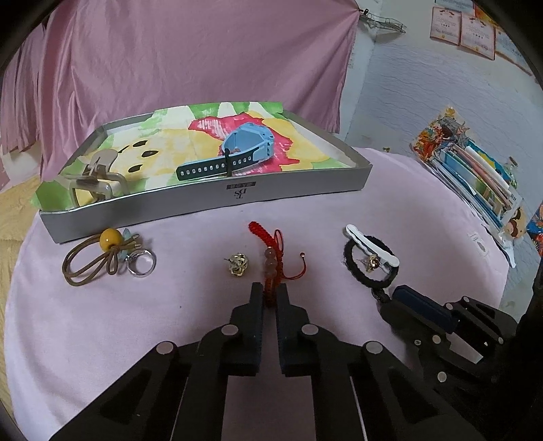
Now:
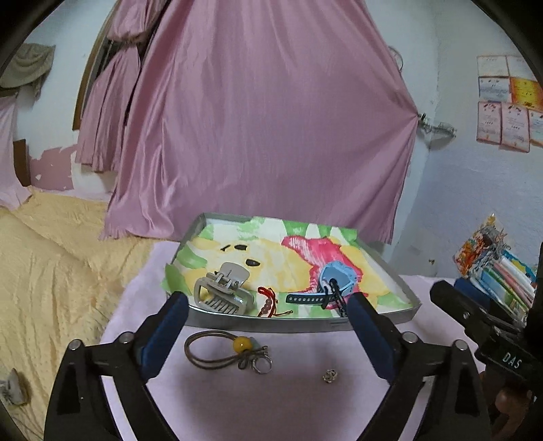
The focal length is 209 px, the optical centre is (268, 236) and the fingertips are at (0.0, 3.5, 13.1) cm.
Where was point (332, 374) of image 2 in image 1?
[241, 263]
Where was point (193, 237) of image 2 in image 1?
[89, 151]
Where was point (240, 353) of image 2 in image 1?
[107, 252]
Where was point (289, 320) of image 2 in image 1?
[165, 190]
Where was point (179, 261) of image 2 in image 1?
[63, 176]
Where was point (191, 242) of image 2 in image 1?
[85, 156]
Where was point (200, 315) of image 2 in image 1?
[68, 220]
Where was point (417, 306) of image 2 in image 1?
[367, 167]
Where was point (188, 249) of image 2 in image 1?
[79, 163]
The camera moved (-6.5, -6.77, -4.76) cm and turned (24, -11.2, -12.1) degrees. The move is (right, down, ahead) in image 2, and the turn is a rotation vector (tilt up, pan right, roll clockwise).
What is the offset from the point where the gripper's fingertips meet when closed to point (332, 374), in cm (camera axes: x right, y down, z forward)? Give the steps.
Match in image 1: (241, 263)
Lens distortion: too large to triangulate
Depth ≈ 16.9 cm
Right of the camera ≈ 6.4 cm
Down from the camera ≈ 13.8 cm
Offset = (right, down, depth) - fingertips = (6.4, 13.8, 16.9) - (0.0, 3.5, 13.1) = (6.4, 10.3, 3.8) cm
Between the fingers? no
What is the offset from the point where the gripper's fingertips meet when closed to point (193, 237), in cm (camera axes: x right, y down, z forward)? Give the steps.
Match in image 1: (89, 151)
Lens distortion: too large to triangulate
Depth ≈ 32.7 cm
Right of the camera ≈ -12.3 cm
Down from the camera ≈ 0.2 cm
Offset = (right, down, depth) - fingertips = (-12.3, 0.2, 32.7) - (0.0, 3.5, 13.1) = (-12.3, -3.3, 19.6) cm
Between the fingers? no
